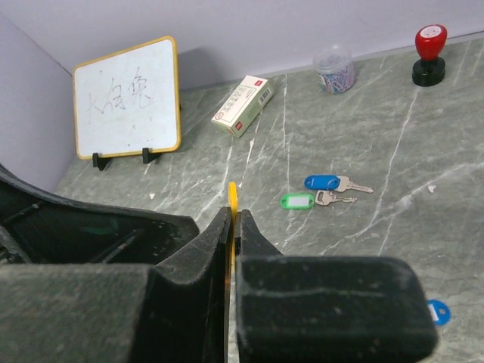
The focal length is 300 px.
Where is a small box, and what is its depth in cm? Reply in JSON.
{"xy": [246, 102], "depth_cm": 51.5}
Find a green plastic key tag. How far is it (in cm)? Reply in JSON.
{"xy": [293, 200], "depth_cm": 41.4}
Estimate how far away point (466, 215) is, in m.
0.317
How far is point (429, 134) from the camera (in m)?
0.384
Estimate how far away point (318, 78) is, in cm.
52.9
